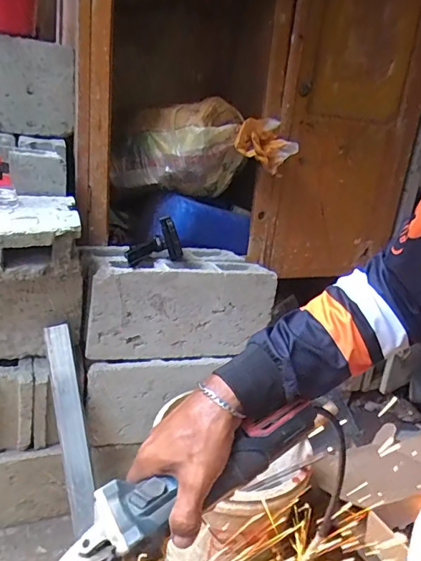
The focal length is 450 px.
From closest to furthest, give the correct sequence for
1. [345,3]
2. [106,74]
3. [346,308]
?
[346,308]
[106,74]
[345,3]

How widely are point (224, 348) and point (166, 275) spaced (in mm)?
229

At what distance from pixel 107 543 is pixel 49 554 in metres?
0.722

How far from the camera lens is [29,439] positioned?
0.915 metres

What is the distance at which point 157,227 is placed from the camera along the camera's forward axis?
1121 mm

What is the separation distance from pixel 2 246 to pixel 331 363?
57.2 centimetres

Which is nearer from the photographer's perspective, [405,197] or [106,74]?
[106,74]

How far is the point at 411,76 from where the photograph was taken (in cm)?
121.4

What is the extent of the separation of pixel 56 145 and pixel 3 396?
1.812 feet

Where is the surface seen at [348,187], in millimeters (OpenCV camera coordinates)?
(391, -265, 1276)

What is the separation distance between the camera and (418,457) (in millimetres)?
1036

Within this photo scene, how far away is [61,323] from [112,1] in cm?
68.4

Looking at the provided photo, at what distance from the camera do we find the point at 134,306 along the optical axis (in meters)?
0.894

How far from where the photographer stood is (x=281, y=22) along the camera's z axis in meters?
1.068

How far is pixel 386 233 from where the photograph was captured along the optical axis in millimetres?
1382

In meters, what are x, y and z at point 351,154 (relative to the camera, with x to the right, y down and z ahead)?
(0.390, -0.350, 1.246)

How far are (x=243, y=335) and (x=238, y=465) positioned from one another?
61.2 centimetres

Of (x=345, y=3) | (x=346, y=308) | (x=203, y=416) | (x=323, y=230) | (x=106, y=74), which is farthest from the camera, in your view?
(x=323, y=230)

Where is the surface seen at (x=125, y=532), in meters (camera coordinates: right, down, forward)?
(-0.068, 0.203, 0.363)

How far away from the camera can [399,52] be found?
3.867ft

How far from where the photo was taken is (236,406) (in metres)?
0.392

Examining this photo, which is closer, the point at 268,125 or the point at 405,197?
the point at 268,125

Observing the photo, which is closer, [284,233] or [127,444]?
[127,444]
